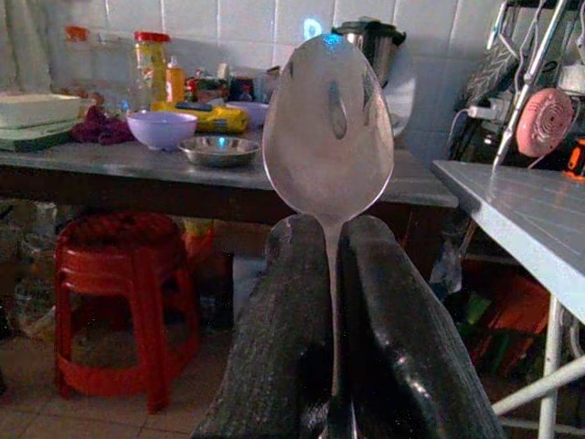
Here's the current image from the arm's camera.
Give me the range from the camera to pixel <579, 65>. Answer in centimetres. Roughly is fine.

About 91 centimetres from the camera.

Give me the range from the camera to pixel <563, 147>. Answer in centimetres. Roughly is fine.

About 85 centimetres from the camera.

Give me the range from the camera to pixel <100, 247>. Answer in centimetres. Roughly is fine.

About 87 centimetres from the camera.

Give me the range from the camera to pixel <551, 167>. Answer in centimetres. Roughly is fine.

About 87 centimetres from the camera.

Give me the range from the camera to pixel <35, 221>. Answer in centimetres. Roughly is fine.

About 117 centimetres from the camera.

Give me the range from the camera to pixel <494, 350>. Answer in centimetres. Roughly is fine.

About 108 centimetres from the camera.

